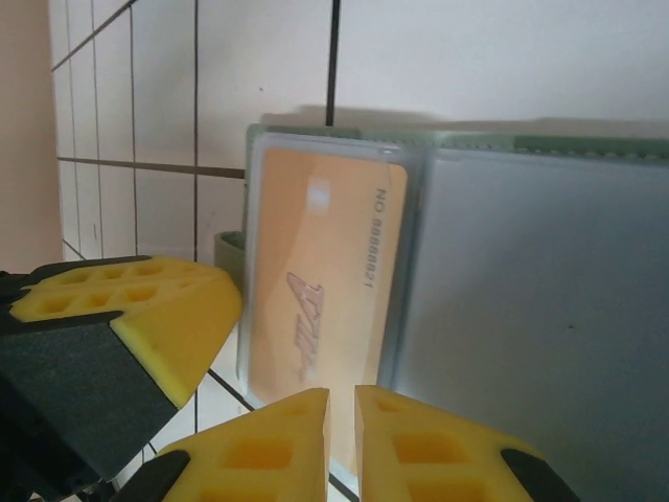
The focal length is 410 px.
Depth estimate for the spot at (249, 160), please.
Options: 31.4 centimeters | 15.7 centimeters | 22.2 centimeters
15.7 centimeters
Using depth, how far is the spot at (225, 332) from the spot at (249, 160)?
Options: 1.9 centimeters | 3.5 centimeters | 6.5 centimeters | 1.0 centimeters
6.5 centimeters
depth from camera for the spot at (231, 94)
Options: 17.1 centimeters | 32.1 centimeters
17.1 centimeters
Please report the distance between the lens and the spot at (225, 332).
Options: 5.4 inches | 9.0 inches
5.4 inches
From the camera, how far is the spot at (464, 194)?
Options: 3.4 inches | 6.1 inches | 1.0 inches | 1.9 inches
3.4 inches
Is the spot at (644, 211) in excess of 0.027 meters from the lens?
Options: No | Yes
Yes
